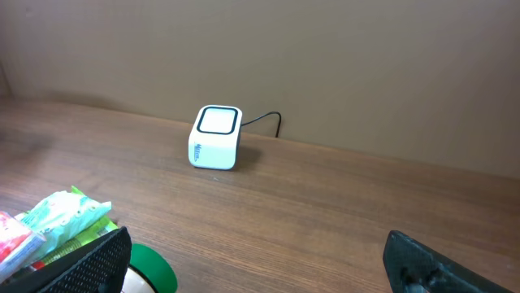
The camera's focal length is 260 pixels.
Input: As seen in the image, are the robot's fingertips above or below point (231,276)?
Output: above
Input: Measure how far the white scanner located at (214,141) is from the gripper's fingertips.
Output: 39.5 cm
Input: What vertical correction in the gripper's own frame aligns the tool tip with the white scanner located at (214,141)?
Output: 12.0 cm down
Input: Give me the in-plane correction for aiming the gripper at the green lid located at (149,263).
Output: 9.5 cm left, then 11.7 cm down
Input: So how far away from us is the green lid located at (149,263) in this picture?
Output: 22.9 cm
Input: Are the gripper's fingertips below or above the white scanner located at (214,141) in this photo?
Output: below
